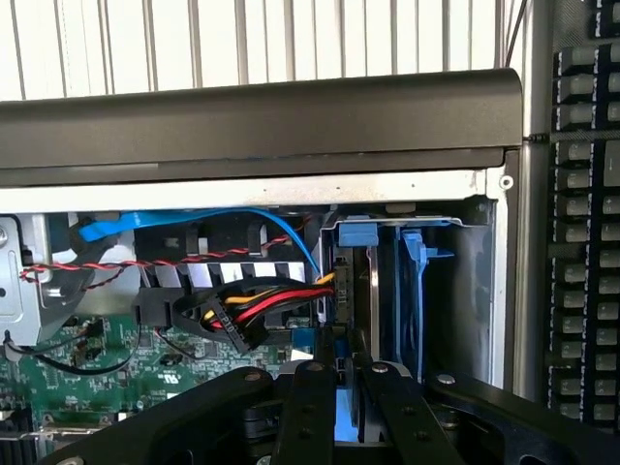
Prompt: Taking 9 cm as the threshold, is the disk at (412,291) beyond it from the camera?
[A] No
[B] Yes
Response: B

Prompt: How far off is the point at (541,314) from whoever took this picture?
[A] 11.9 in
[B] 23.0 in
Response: A

